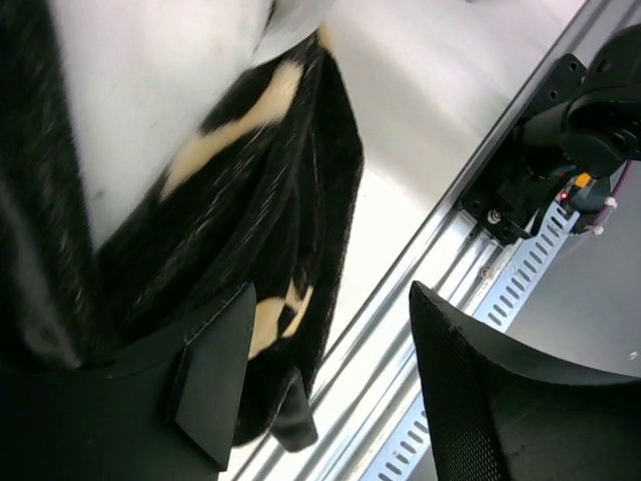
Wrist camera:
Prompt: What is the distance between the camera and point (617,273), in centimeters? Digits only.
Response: 39.7

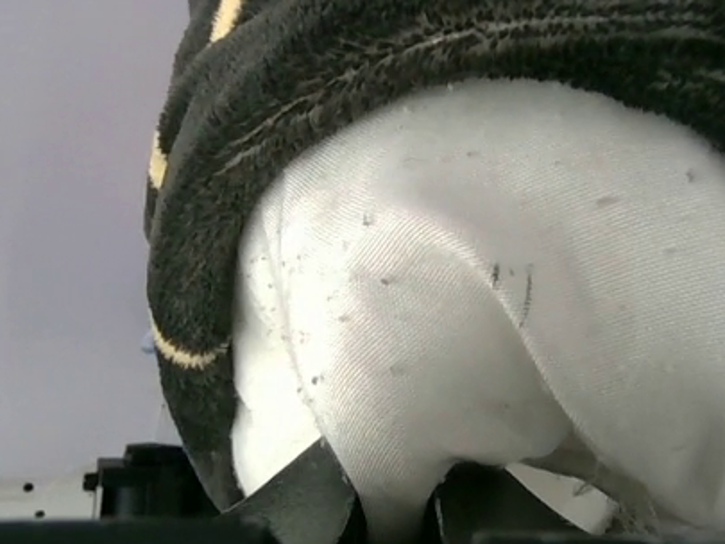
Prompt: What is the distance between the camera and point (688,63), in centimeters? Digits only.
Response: 8.6

